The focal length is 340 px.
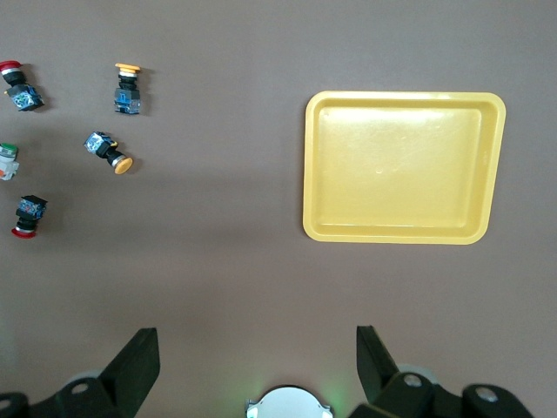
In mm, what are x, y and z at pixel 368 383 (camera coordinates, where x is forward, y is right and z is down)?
(130, 34, 67)

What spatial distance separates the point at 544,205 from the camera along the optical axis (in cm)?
61.4

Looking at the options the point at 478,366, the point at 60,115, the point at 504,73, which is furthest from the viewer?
the point at 478,366

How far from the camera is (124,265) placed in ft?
2.234

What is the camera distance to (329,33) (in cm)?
56.1

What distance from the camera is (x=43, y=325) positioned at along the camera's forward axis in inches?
28.49

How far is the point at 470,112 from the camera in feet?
1.911

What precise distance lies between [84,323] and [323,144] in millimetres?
626

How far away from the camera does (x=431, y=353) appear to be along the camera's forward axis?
0.700 metres

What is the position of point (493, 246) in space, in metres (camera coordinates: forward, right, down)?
(0.638, 0.406, 0.068)

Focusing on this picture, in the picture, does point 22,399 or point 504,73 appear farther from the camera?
point 504,73

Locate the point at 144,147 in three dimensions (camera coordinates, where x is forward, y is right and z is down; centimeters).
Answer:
(62.2, -25.3, -11.6)

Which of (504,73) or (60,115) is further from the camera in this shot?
(60,115)

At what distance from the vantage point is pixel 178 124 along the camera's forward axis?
609 millimetres

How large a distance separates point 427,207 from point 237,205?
35.7 centimetres

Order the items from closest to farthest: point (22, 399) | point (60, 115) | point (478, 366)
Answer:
point (22, 399), point (60, 115), point (478, 366)

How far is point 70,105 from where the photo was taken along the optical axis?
60.9cm

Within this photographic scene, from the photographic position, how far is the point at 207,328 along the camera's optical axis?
70.8 centimetres

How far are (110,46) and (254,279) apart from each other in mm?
499

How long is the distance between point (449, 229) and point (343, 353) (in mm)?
333

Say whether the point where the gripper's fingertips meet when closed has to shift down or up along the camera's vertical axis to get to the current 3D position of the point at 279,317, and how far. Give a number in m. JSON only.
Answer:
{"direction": "down", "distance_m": 0.161}

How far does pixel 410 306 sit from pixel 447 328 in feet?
0.308

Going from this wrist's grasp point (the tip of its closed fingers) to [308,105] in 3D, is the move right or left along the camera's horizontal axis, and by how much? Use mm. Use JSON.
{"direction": "right", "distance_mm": 58}

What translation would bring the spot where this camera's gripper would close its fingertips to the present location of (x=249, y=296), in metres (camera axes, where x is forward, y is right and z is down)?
(0.522, -0.053, 0.115)

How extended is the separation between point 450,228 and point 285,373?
45.4 centimetres

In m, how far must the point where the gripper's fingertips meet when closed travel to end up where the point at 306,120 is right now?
0.466

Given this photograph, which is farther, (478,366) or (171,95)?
(478,366)
